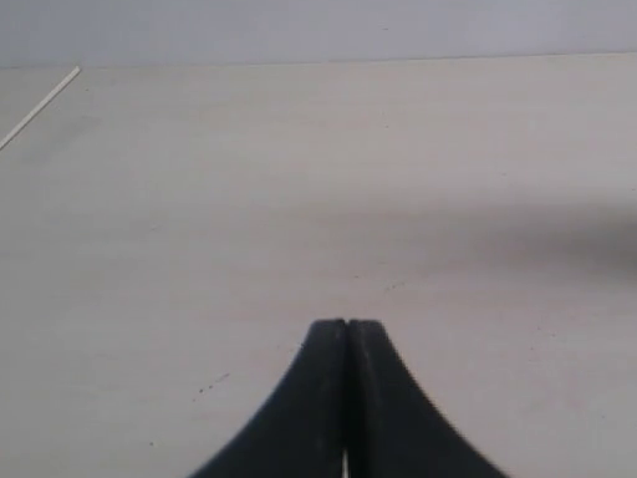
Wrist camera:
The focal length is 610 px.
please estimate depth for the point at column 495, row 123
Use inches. Its depth is about 20.6 in.
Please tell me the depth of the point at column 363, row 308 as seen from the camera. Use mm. It's 365 mm away.
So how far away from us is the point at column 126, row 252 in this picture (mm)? 425 mm.
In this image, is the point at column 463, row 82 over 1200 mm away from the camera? No.
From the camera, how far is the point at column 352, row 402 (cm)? Depth: 9.9 cm.
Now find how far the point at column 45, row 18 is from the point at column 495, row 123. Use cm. Straight line: 48.2 cm.
